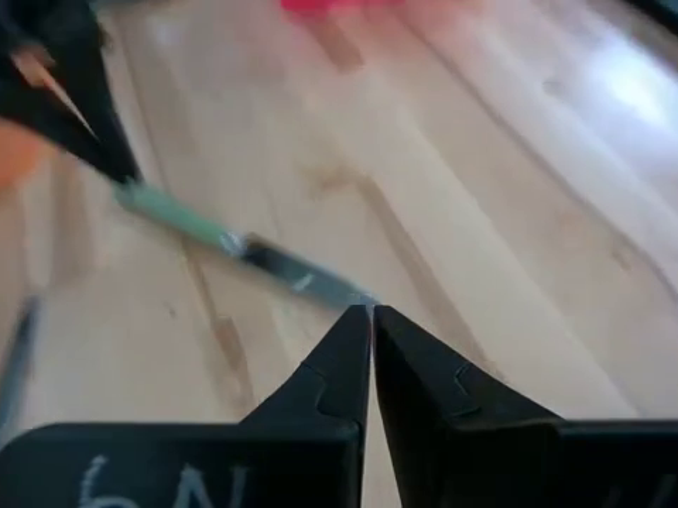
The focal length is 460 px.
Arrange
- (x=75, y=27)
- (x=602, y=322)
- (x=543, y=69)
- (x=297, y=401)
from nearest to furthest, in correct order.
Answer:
(x=297, y=401), (x=75, y=27), (x=602, y=322), (x=543, y=69)

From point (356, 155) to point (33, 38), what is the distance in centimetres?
17.9

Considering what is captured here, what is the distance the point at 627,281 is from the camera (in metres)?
0.233

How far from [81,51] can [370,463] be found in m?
0.231

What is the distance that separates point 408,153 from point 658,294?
0.509 feet

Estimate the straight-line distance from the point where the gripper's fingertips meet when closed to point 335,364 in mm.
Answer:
36

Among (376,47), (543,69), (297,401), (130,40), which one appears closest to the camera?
(297,401)

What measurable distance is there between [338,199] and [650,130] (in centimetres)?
19.2

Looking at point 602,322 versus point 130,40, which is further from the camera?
point 130,40

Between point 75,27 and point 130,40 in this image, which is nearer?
point 75,27

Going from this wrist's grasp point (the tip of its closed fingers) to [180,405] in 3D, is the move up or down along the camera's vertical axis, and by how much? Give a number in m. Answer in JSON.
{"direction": "down", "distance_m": 0.059}

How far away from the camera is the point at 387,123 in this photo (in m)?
0.305

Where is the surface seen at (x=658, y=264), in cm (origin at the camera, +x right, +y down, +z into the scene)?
(16.4, 0.5, 23.6)

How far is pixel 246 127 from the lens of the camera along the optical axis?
0.321 meters

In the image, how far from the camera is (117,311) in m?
0.262

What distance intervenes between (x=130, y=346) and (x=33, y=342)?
0.061 m

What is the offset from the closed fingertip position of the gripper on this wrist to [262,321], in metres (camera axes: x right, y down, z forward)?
(-0.050, 0.018, 0.139)

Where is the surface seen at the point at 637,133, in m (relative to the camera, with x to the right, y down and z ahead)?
(0.179, -0.073, 0.276)

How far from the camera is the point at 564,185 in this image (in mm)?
266

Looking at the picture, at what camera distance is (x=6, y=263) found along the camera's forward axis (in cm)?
29.0

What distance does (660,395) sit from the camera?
20.7 cm

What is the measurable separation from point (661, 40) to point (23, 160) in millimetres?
448

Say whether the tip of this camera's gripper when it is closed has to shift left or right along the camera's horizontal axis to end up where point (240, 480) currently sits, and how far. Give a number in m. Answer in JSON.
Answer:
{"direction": "left", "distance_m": 0.016}

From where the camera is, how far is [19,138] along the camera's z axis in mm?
309

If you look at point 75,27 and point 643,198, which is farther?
point 643,198

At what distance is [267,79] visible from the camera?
0.342m

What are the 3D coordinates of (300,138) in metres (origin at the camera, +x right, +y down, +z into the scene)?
(-0.026, -0.078, 0.309)
